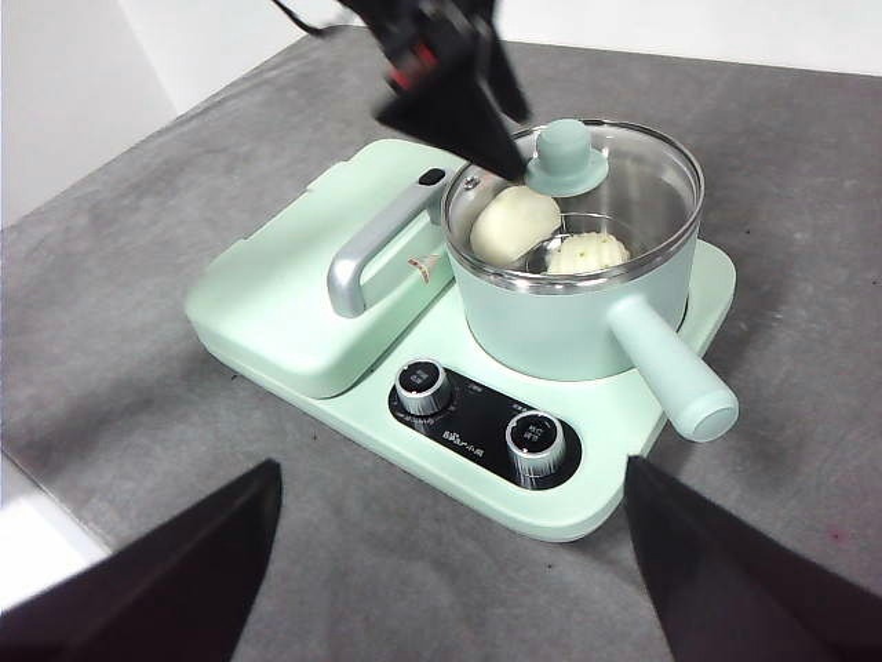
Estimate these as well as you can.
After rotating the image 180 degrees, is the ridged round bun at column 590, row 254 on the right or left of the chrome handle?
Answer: left
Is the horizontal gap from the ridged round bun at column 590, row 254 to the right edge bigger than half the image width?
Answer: no
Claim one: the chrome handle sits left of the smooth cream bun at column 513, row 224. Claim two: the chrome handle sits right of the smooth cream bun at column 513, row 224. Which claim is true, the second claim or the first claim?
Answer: the first claim
